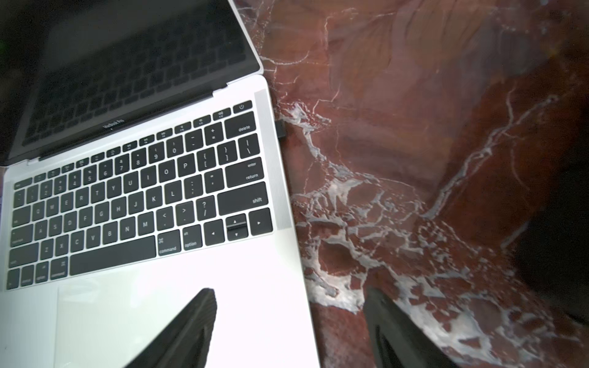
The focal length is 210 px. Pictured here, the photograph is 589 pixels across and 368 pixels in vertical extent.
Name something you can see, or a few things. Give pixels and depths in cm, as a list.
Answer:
- wireless mouse receiver (280,128): 16.2 cm

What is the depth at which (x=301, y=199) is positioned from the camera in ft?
0.510

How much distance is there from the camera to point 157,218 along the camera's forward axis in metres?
0.171

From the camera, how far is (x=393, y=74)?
156 millimetres

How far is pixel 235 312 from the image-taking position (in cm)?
14.3

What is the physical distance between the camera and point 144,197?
178 mm

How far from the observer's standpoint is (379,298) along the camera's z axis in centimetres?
8.4

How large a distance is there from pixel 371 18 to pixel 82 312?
1.084 feet

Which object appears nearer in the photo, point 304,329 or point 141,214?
point 304,329

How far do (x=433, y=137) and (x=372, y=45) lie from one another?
83 mm

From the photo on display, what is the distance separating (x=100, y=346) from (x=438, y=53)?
1.095ft

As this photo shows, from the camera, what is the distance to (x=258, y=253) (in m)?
0.147

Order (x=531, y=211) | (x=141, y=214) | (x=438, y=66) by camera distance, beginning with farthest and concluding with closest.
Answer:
(x=141, y=214)
(x=438, y=66)
(x=531, y=211)

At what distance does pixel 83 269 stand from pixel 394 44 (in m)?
0.313

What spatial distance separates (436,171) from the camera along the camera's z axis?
0.138 m

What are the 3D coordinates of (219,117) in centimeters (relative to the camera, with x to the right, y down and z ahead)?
(-5.9, -5.0, 17.4)

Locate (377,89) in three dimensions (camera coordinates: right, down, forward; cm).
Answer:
(6.6, -6.5, 15.7)

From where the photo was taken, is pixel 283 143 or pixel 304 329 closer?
pixel 304 329
